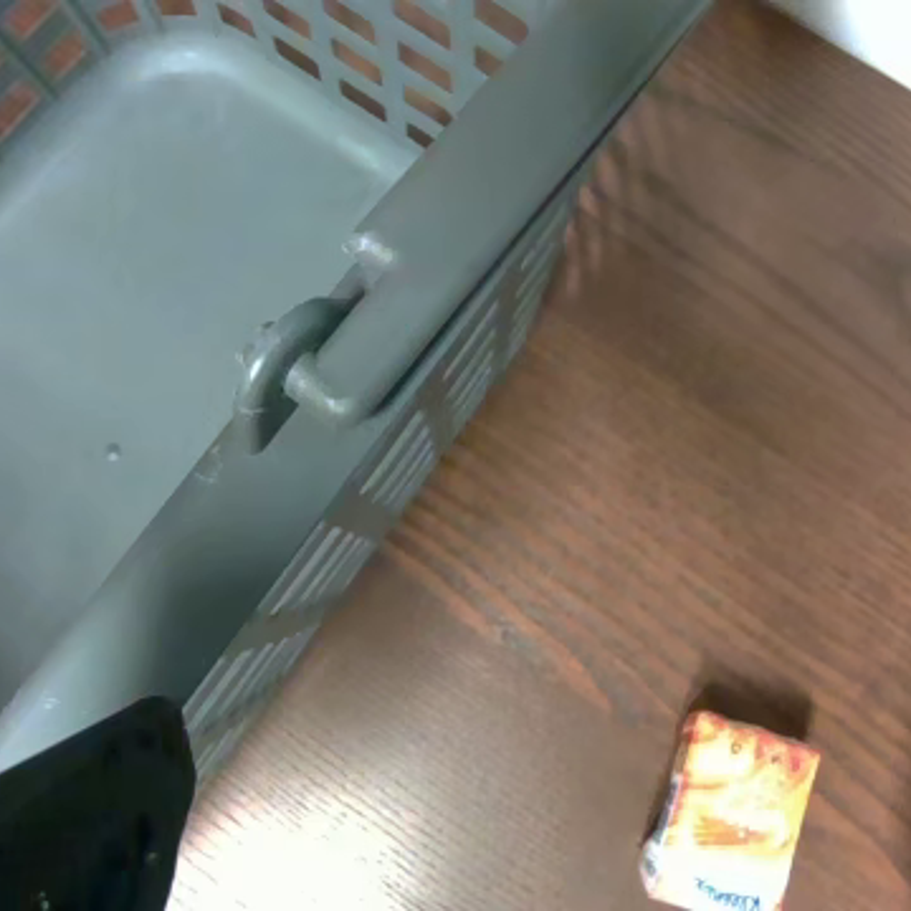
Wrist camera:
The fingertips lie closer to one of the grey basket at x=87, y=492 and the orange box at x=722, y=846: the orange box.
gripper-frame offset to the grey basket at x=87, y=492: Left 213 mm; down 99 mm; forward 243 mm.
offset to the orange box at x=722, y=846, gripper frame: Right 58 mm; down 207 mm; forward 151 mm.
